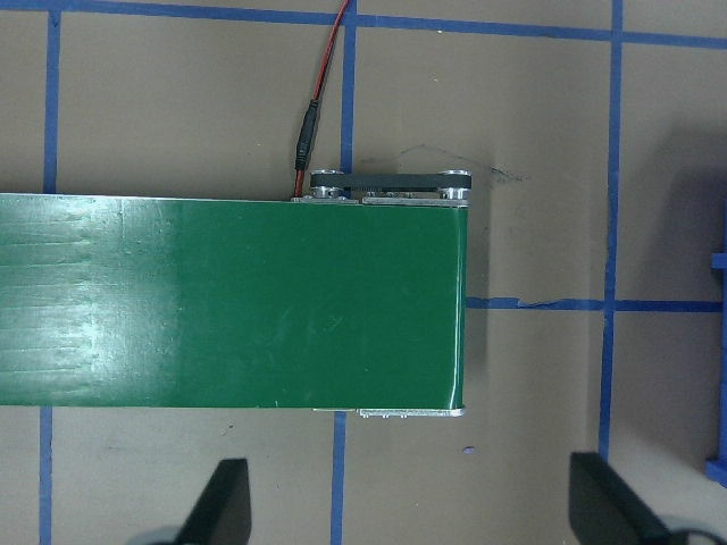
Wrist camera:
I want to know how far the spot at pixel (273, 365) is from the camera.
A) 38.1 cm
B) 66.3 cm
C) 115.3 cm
A) 38.1 cm
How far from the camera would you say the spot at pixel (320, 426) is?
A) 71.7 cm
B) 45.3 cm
B) 45.3 cm
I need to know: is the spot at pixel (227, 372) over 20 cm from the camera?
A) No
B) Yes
B) Yes
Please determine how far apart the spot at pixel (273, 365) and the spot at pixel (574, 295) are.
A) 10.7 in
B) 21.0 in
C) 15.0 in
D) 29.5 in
A) 10.7 in
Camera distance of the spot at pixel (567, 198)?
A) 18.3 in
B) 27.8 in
A) 18.3 in
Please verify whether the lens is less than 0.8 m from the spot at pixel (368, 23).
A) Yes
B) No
A) Yes
